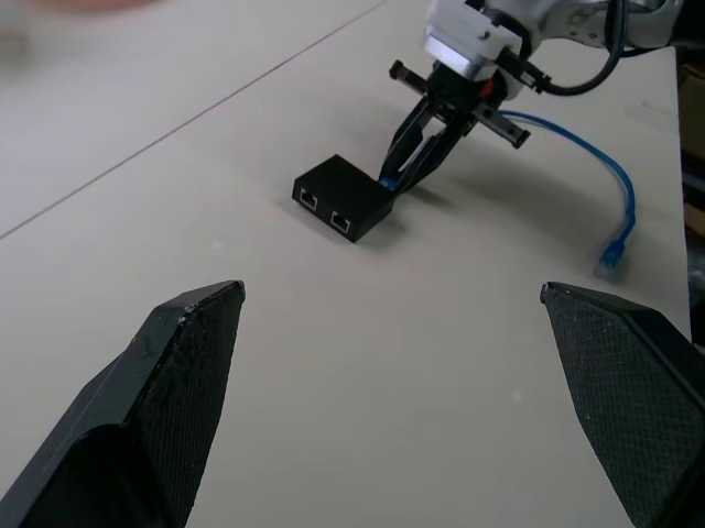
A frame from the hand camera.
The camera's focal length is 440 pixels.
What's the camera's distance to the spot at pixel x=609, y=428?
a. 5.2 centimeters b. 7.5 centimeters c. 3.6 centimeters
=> b
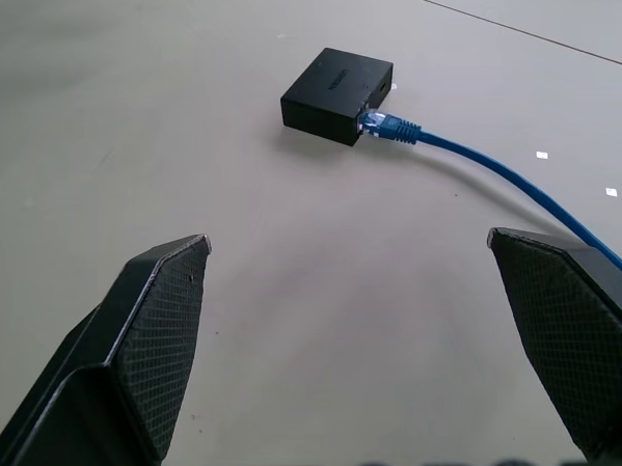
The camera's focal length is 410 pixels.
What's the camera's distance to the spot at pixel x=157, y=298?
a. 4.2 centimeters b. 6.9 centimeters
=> b
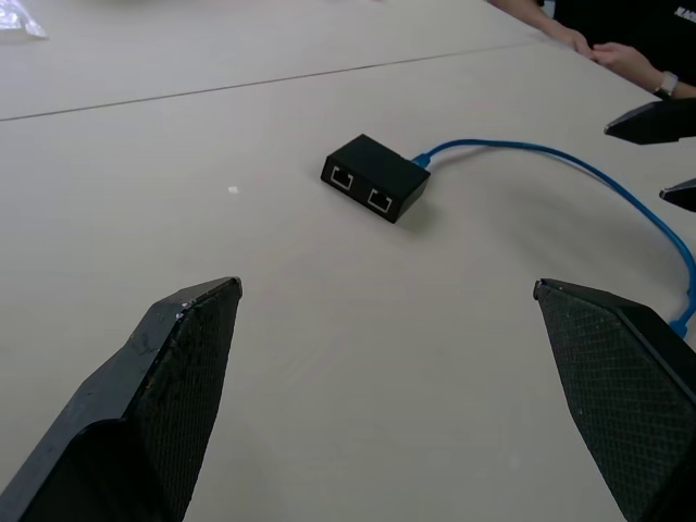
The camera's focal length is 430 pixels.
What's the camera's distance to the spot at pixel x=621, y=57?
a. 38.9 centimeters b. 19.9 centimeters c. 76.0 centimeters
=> c
